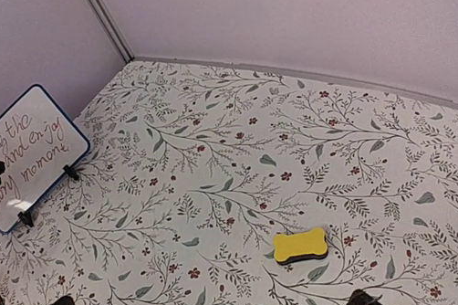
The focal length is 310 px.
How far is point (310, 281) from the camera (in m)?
0.358
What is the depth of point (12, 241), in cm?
58.8
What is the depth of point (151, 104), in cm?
71.4
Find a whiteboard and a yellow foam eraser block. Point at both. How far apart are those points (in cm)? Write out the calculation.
Whiteboard: at (33, 138), depth ≈ 61.8 cm
Yellow foam eraser block: at (300, 246), depth ≈ 37.3 cm
Gap across the image ≈ 52.8 cm
Depth gap = 61.8 − 37.3 = 24.5 cm
Straight-line distance = √(gap across the image² + depth gap²) = √(52.8² + 24.5²) = 58.2 cm
